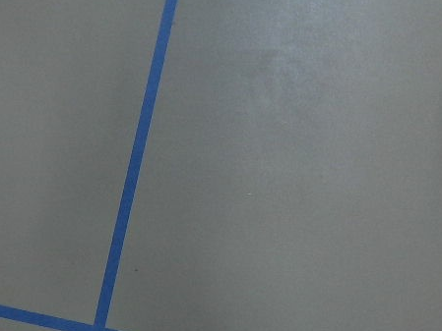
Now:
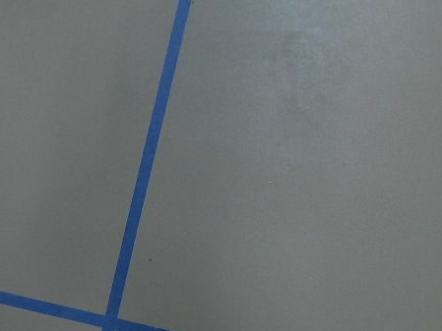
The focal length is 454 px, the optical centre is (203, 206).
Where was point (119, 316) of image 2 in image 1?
[107, 326]
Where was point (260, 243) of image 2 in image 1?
[242, 252]
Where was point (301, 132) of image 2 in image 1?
[279, 145]
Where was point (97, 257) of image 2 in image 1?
[85, 269]
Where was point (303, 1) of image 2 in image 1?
[279, 21]
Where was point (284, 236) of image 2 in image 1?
[264, 245]
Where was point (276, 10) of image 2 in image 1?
[253, 30]
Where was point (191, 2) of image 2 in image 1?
[172, 23]
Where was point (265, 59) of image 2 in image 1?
[244, 76]
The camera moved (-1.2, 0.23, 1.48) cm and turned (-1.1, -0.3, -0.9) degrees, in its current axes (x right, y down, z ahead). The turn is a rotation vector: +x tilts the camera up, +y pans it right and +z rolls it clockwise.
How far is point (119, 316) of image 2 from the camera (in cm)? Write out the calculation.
Match in image 1: (107, 326)
Lens distortion: small
Without the rotation = (107, 326) rotated by (1.1, 0.3, 0.9) degrees = (108, 315)
Shift in x = 108 - 119 = -11 px
Pixels from centre = 108 - 203 = -95 px
Depth = (focal length * move right - pixels from centre * move ahead) / shift = (454 * (-1.2) - (-95) * 1.48) / (-11) = (-544.8 - (-140.6)) / (-11) = -404.2 / (-11) = 36.7 cm
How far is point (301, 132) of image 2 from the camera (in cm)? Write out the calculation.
Match in image 1: (279, 145)
Lens distortion: small
Without the rotation = (279, 145) rotated by (1.1, 0.3, 0.9) degrees = (283, 137)
Shift in x = 283 - 301 = -18 px
Pixels from centre = 283 - 203 = 80 px
Depth = (focal length * move right - pixels from centre * move ahead) / shift = (454 * (-1.2) - 80 * 1.48) / (-18) = (-544.8 - 118.4) / (-18) = -663.2 / (-18) = 36.8 cm
